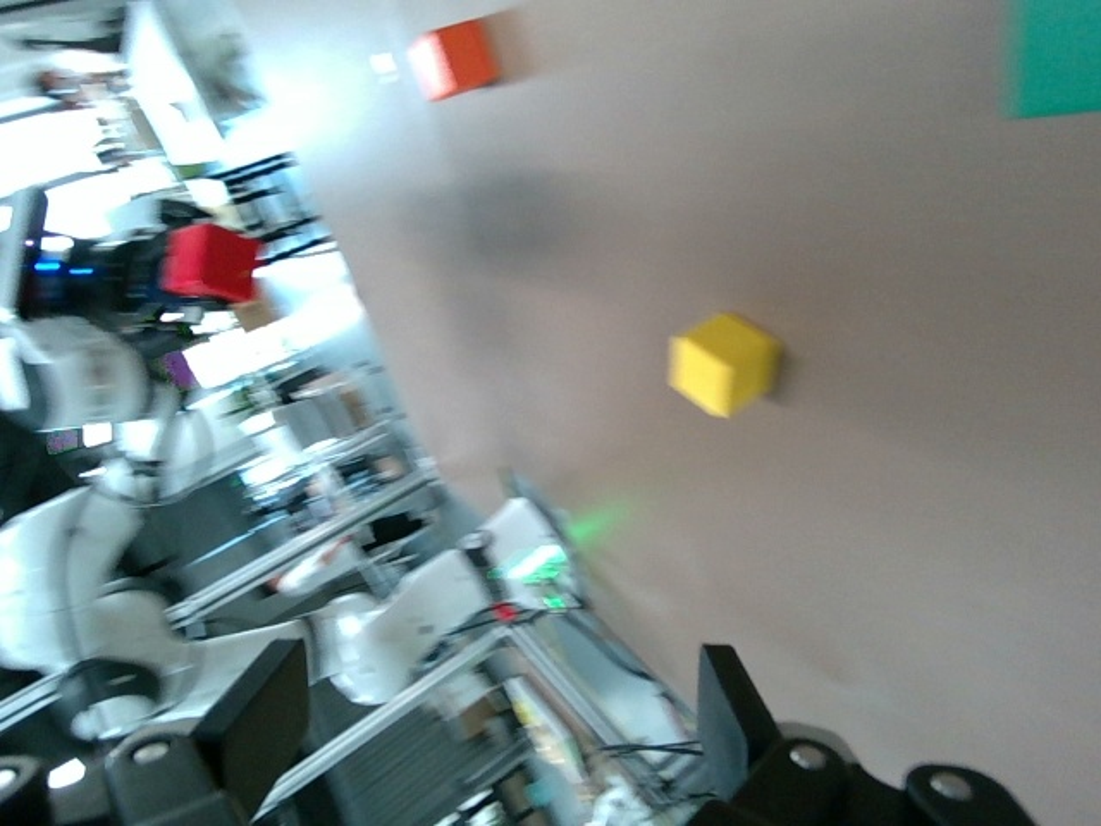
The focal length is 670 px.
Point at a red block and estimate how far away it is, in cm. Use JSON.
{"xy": [453, 59], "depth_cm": 58.4}
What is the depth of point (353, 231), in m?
1.261
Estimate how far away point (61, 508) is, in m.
0.664
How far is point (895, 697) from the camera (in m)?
0.546
